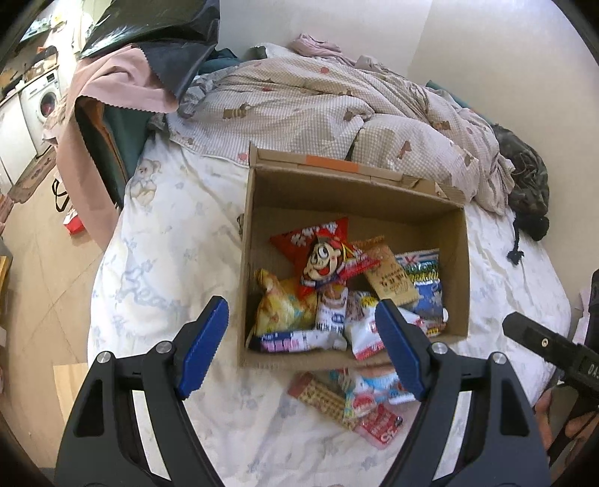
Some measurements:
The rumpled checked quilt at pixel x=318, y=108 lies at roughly 464 millimeters from the camera.
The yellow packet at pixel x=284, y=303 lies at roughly 231 millimeters from the camera.
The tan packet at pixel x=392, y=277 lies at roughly 272 millimeters from the camera.
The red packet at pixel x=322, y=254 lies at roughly 244 millimeters from the camera.
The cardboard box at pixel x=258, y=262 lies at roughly 286 millimeters from the camera.
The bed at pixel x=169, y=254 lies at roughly 301 millimeters from the camera.
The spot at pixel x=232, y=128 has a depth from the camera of 507 millimeters.
